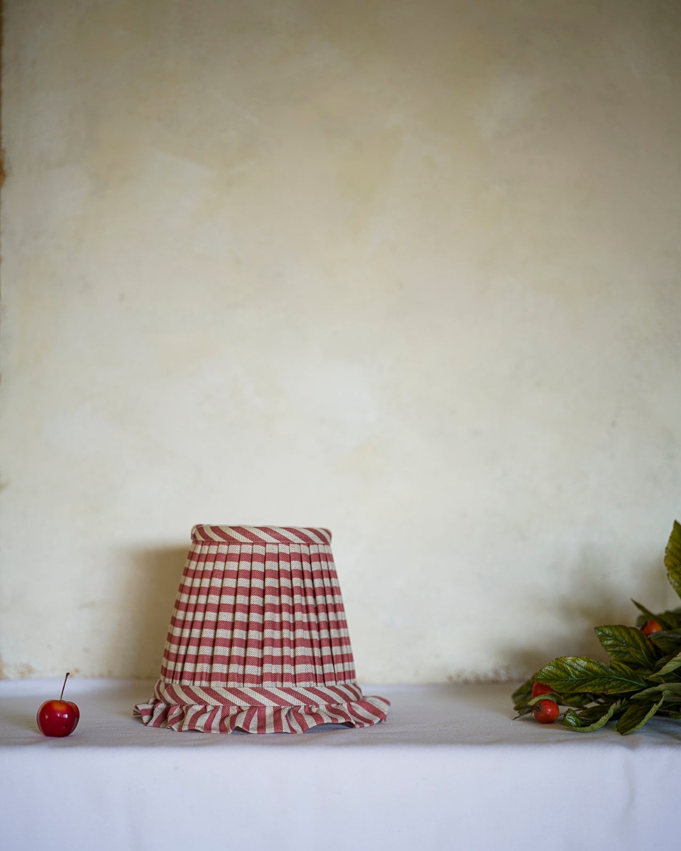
Operator: In the real world, how wide is the wall light lampshade at pixel (259,637)? Measure in millimeters.
Robot: 151 millimeters
Operator: In the real world, how wide is the small red crab apple at pixel (58,715)? Measure in millimeters.
Robot: 28 millimeters
Operator: Ignoring perspective, which is bigger, the small red crab apple at pixel (58,715) or the green leaf at pixel (589,675)?
Robot: the green leaf
Operator: Give me the range from the camera to the wall light lampshade at pixel (259,637). Measure in millimeters.
Robot: 775 millimeters
